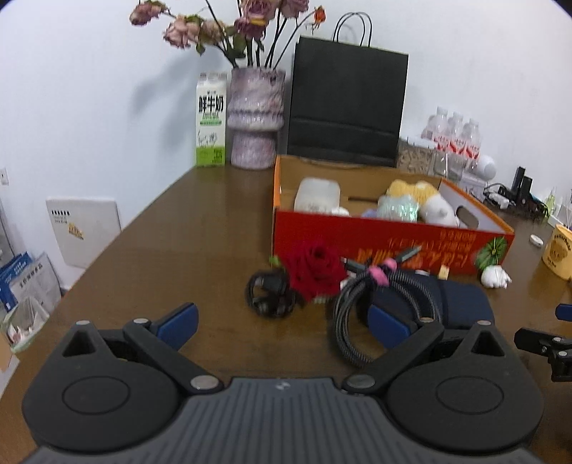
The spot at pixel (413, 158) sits 58.4 cm from the camera.
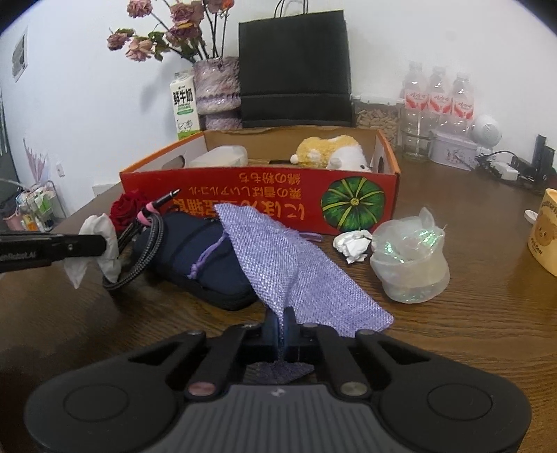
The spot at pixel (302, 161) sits 38.5 cm from the camera.
